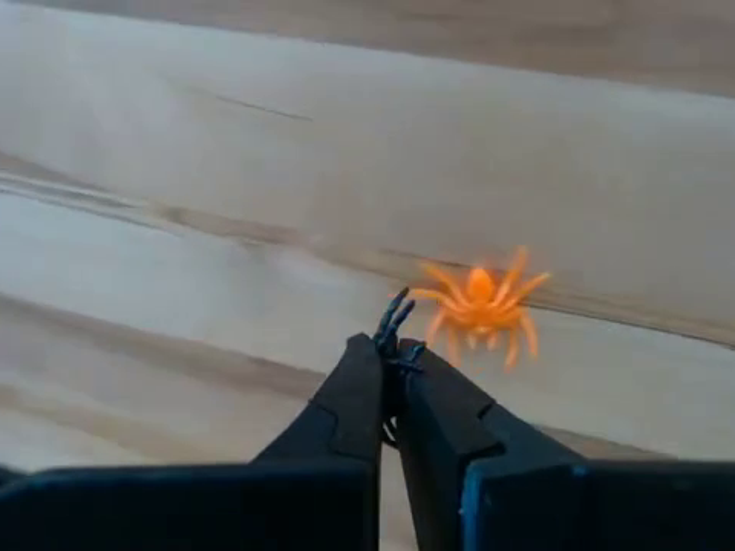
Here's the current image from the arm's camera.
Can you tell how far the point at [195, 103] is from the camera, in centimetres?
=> Around 11.8 cm.
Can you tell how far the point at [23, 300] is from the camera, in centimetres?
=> Around 16.2 cm.
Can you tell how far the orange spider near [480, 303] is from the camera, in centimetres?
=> Around 12.7 cm.
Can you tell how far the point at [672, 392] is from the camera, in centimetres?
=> Around 13.2 cm.
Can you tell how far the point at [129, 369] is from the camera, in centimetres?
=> Around 16.8 cm.
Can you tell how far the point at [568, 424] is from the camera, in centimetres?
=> Around 14.3 cm.
